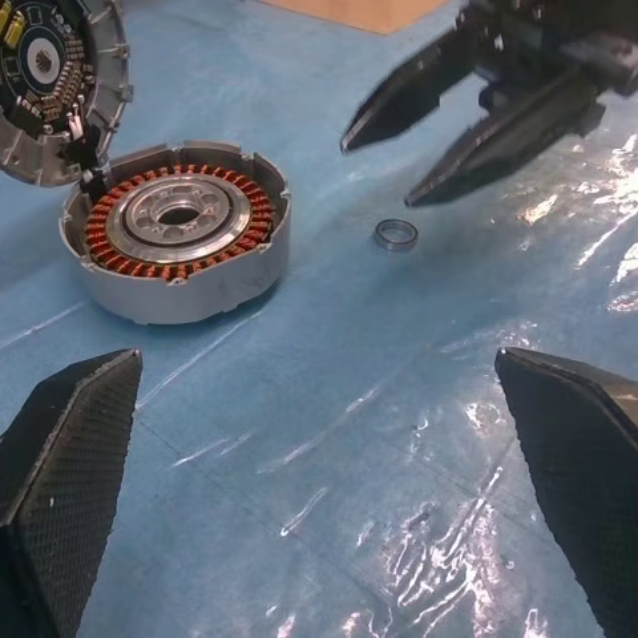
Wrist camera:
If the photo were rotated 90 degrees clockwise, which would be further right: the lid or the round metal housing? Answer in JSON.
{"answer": "the lid"}
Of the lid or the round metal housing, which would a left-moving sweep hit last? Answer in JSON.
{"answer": "the lid"}
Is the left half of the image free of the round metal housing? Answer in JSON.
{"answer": "no"}
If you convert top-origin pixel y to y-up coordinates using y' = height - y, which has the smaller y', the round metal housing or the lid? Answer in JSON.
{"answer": "the round metal housing"}
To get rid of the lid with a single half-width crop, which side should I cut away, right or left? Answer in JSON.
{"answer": "left"}
